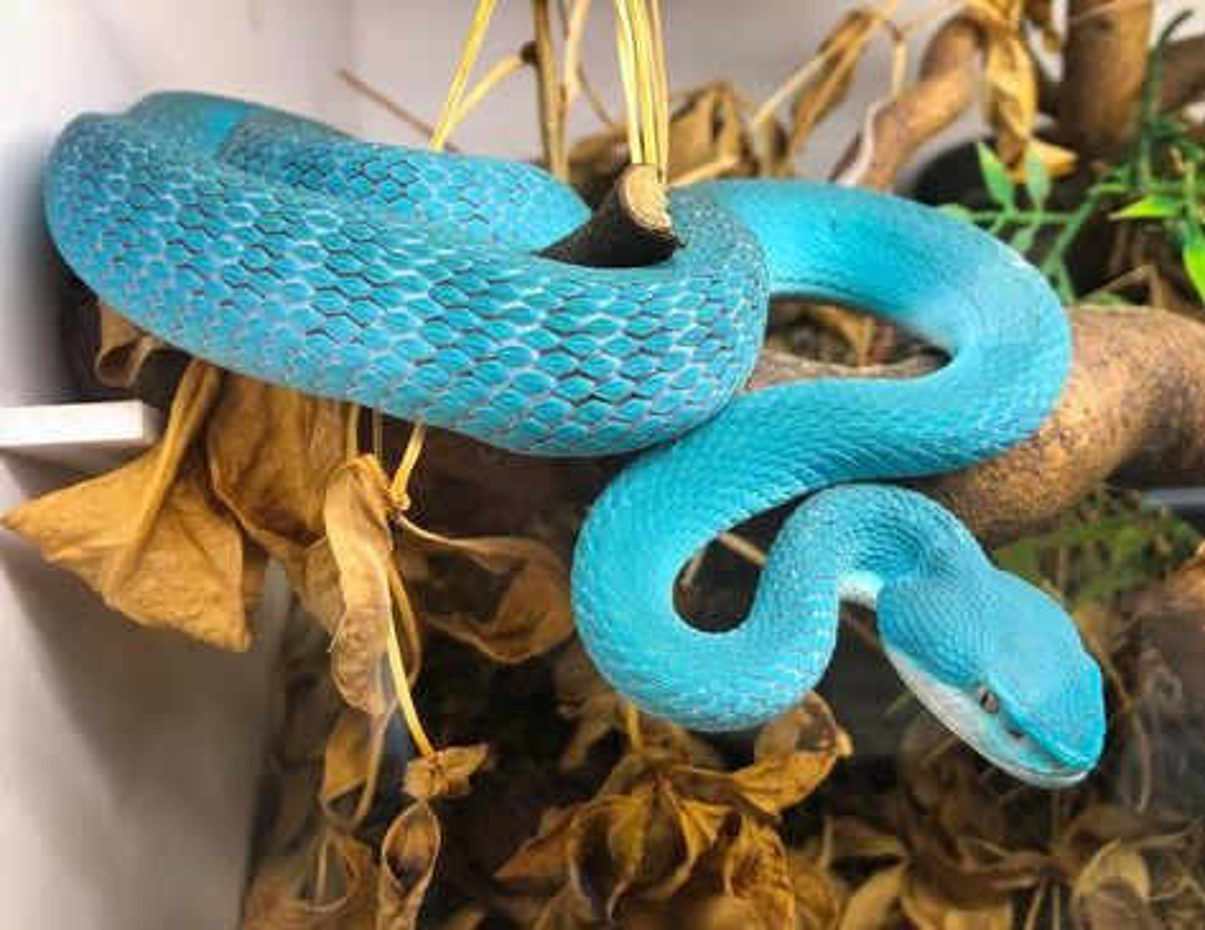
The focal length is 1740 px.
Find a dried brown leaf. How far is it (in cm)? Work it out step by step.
Position in the image: (360, 579)
Opposite edges: (360, 457), (365, 712)
Span in the image = sqrt((365 - 360)^2 + (712 - 457)^2) = 255 px
True span: about 4.5 cm
Distance = focal length * true span / span in the image = 1740 * 4.5 / 255 = 30.7 cm
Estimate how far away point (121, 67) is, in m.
0.374
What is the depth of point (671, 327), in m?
0.301
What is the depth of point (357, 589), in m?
0.303
